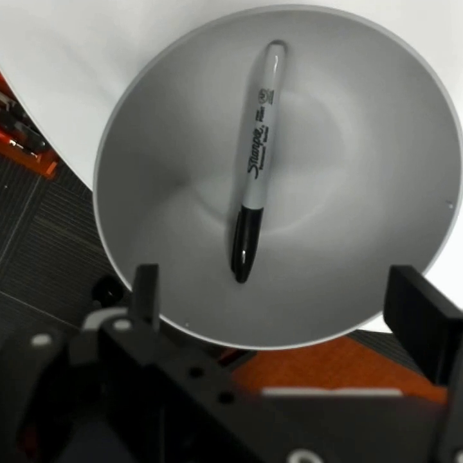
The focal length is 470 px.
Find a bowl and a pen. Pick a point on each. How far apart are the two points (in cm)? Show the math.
Bowl: at (367, 158), depth ≈ 25.8 cm
Pen: at (249, 217), depth ≈ 27.2 cm
Gap in the image plane ≈ 7.0 cm
Depth gap = 27.2 − 25.8 = 1.4 cm
Straight-line distance = √(gap in the image plane² + depth gap²) = √(7.0² + 1.4²) = 7.1 cm
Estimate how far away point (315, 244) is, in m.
0.28
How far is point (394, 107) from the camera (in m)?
0.23
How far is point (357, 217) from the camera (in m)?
0.27
